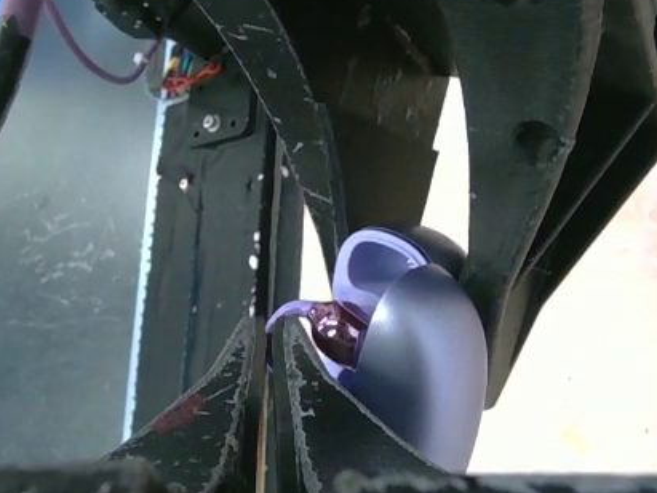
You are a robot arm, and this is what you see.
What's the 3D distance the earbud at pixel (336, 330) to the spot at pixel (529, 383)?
They're about 25.0 cm apart.
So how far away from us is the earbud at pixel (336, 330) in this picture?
It's about 14.0 cm away.
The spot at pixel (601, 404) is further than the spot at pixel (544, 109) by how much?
23.0 cm behind.
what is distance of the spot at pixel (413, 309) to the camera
About 12.9 cm.
